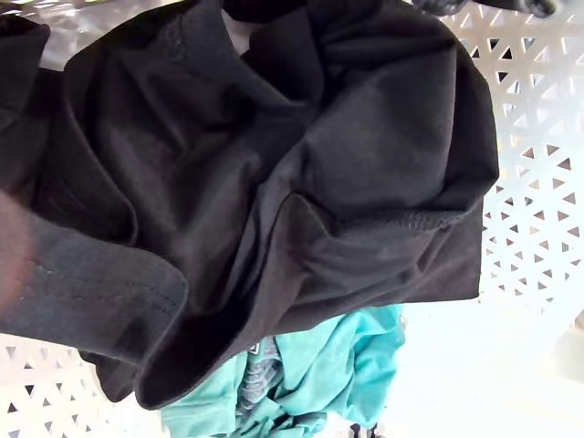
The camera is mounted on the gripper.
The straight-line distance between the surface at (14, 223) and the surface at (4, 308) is 1.8 centimetres.
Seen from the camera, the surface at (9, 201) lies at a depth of 5.1 centimetres.
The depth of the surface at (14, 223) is 5.1 centimetres.
